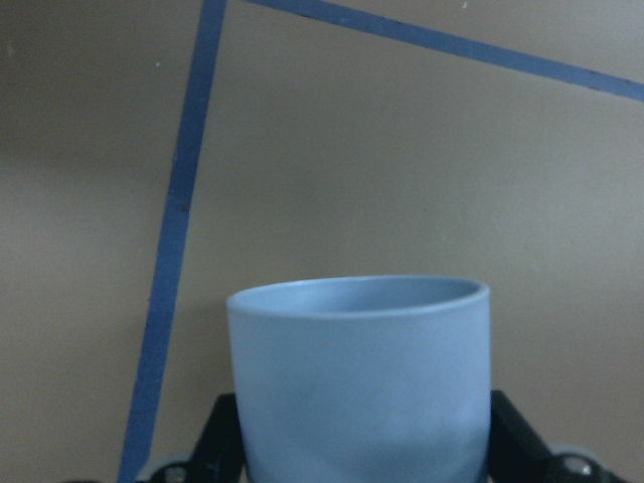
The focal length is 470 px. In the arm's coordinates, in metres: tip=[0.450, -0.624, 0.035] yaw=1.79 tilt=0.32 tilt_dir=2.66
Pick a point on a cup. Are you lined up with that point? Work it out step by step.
Cup: at (362, 372)
Where the gripper would land: (359, 413)
Error right in the image ≈ -0.011 m
Error up in the image ≈ 0.019 m
Image right, in the arm's axes = (cos(yaw), sin(yaw)) = (cos(1.79), sin(1.79)) = (-0.217, 0.976)
Image up, in the arm's axes = (-sin(yaw), cos(yaw)) = (-0.976, -0.217)
Move = error right × image right + error up × image up = -0.011 × (-0.217, 0.976) + 0.019 × (-0.976, -0.217) = (-0.016, -0.015) m
Goal = tip + move = (0.450, -0.624) + (-0.016, -0.015) = (0.434, -0.639) m
Distance to move = √((-0.016)² + (-0.015)²) = 0.022 m
Lined up (within 0.02 m)? 0.022 ≥ 0.02, so no
